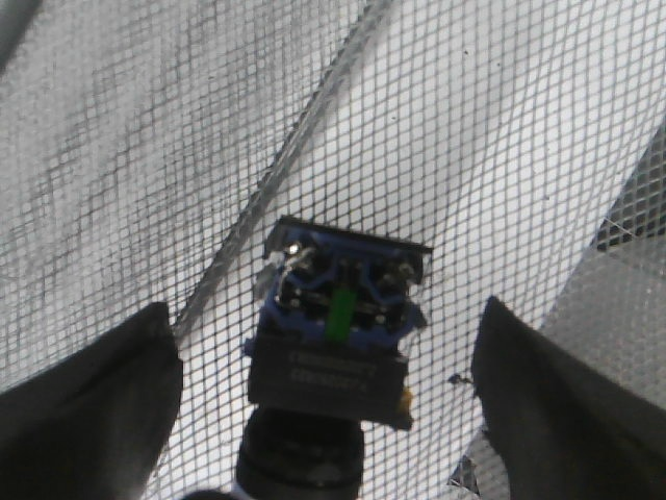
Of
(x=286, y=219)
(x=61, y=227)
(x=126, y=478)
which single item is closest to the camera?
(x=126, y=478)

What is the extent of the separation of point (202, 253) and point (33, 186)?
71 millimetres

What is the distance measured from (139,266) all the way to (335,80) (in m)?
0.112

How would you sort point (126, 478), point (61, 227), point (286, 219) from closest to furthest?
point (126, 478)
point (286, 219)
point (61, 227)

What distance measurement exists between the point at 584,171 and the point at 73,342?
22.6cm

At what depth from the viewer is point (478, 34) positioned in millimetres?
215

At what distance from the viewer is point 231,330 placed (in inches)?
8.55

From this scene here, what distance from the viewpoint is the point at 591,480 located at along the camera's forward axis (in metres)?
0.073

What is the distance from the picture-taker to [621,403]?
0.240ft

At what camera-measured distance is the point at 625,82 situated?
218mm

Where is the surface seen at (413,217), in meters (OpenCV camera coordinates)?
(0.034, -0.004, 0.217)

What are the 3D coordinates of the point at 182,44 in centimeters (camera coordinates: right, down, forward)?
(-6.1, -7.4, 20.8)

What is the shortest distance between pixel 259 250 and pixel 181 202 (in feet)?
0.124

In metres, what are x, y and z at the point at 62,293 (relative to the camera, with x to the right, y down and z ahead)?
(-0.111, 0.027, 0.211)

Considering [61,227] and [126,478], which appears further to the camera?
[61,227]

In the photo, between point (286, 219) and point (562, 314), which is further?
point (562, 314)

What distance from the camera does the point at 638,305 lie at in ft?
0.740

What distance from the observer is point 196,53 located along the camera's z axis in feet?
0.685

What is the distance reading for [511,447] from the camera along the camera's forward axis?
9.6 cm

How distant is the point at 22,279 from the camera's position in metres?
0.209

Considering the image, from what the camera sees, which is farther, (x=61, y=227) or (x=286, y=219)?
(x=61, y=227)

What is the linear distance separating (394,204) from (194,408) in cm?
12.2

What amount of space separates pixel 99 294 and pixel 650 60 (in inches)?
9.91
